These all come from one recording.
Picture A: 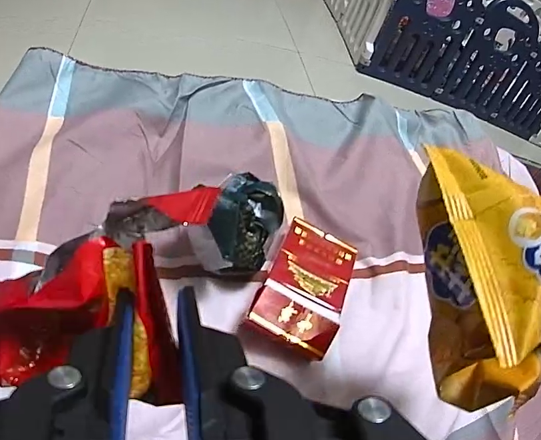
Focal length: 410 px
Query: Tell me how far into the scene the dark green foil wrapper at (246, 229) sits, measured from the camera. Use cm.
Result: 25.1cm.
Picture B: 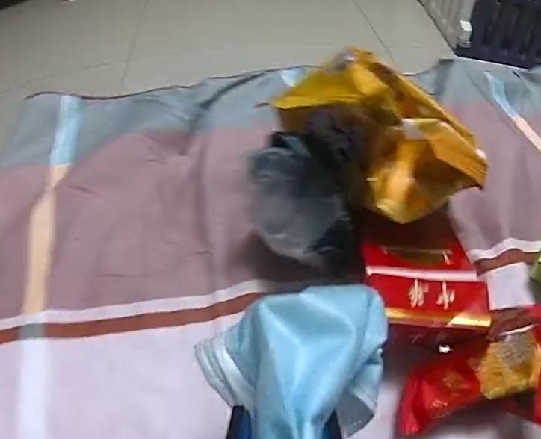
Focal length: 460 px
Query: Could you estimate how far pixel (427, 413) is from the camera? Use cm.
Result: 18.1cm.
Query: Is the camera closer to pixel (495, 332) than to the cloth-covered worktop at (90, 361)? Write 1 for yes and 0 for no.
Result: 1
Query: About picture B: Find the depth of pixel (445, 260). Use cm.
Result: 20.6cm.
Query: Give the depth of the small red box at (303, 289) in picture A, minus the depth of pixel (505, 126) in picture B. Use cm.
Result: -6.5cm.
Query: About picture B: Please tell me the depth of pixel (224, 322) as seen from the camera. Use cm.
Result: 23.2cm.
